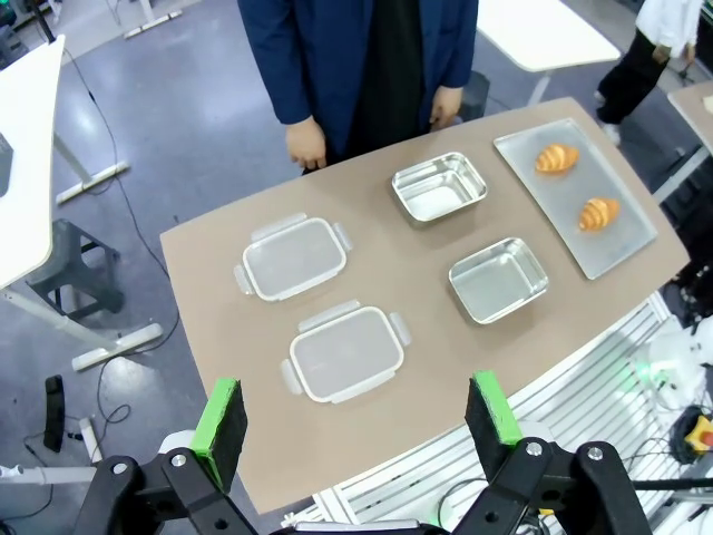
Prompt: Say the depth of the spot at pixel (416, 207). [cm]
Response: approximately 84.2 cm

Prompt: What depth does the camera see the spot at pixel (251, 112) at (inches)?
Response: approximately 82.8 in

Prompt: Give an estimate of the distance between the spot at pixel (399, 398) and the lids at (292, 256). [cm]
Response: approximately 33.6 cm

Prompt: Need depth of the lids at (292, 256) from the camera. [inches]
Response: approximately 30.8 in

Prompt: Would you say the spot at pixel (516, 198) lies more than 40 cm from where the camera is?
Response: yes

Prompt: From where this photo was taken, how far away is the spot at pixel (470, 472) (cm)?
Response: approximately 75.6 cm

